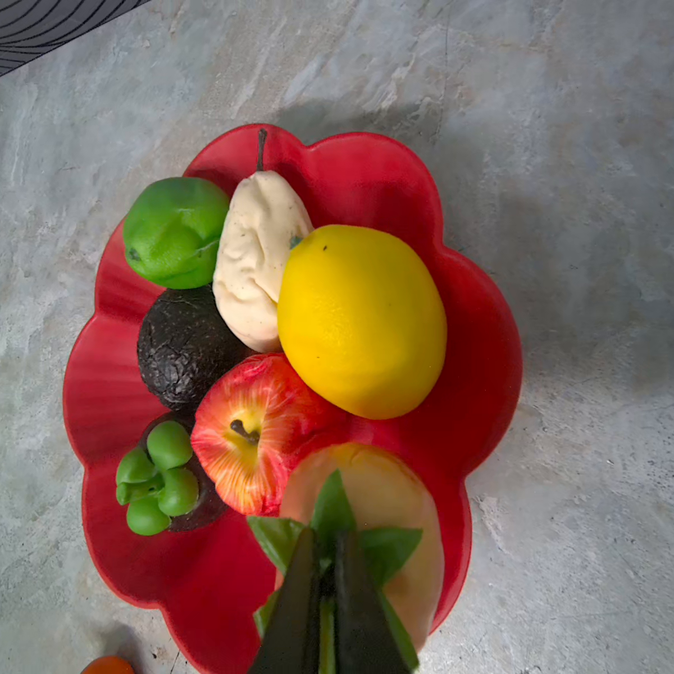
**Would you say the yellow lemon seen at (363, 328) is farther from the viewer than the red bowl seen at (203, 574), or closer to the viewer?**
closer

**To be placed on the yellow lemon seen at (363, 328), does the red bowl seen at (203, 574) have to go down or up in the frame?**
up

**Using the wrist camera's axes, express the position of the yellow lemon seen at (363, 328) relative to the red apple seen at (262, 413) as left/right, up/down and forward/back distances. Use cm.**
right: 4.1 centimeters / up: 3.4 centimeters / back: 2.5 centimeters

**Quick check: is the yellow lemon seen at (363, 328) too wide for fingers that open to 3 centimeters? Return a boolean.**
true

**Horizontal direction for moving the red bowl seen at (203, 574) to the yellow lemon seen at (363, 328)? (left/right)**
right

